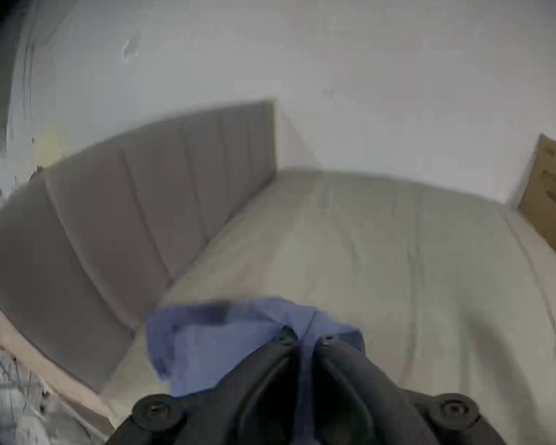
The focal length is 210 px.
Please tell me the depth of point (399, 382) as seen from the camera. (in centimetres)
23.3 centimetres from the camera.
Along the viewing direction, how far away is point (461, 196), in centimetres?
Close to 80.9 centimetres.
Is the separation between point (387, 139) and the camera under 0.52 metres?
No.
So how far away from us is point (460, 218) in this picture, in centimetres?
Depth: 63.9 centimetres.
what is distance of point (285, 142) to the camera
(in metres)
That's 1.053 metres.
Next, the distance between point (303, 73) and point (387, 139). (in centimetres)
51.8 centimetres
